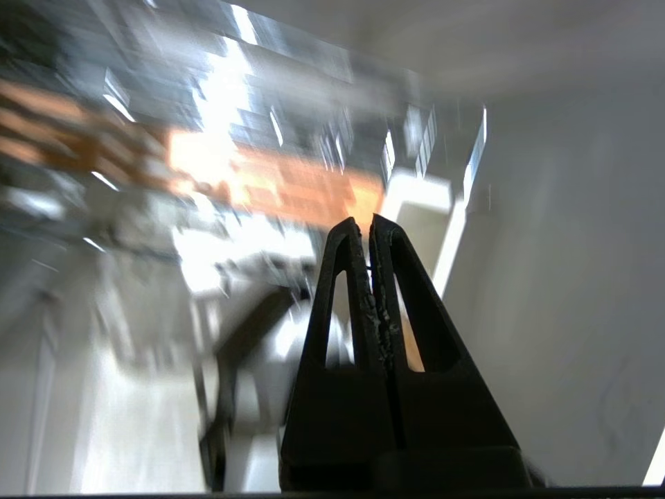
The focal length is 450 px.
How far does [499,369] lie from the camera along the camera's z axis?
1.187 feet

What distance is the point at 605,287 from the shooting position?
28.8 centimetres

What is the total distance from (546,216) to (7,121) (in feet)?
1.273

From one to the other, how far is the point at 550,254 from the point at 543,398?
103 mm

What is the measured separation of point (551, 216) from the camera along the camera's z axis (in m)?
0.337

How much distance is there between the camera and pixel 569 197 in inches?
12.73

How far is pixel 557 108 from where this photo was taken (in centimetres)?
35.0

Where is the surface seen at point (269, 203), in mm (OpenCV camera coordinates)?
(-51, -37, 365)

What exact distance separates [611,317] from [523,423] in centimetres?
10.4

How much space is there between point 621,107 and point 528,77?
0.103 m

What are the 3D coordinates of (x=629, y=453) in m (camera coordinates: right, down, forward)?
(0.171, 0.118, 0.260)

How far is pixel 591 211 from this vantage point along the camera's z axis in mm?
306

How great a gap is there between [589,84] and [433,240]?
0.166m

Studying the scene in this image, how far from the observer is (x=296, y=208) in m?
0.372

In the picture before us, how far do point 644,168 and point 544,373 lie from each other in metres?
0.150

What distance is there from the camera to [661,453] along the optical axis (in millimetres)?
249

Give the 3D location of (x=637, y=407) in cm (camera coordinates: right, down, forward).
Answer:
(17.5, 9.1, 26.0)

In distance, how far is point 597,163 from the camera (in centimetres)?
30.6
